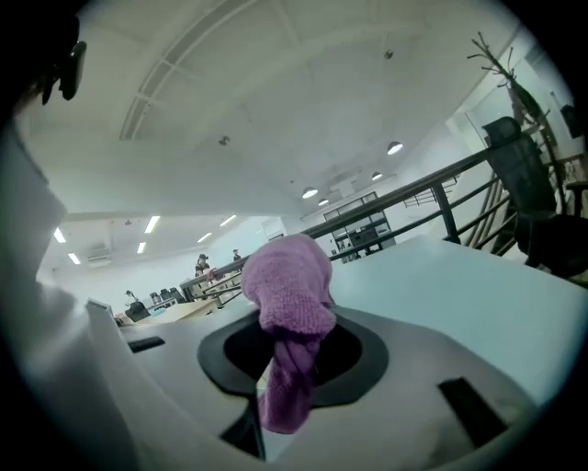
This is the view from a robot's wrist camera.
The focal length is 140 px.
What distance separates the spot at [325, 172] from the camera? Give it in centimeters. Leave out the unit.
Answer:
467.6
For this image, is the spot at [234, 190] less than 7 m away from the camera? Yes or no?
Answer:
Yes.
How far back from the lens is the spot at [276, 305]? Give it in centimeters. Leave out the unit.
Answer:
7.1
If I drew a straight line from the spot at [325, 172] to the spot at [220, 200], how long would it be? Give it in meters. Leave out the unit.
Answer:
3.650
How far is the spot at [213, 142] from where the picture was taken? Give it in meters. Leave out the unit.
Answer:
2.262
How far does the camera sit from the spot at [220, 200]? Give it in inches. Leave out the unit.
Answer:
108.5
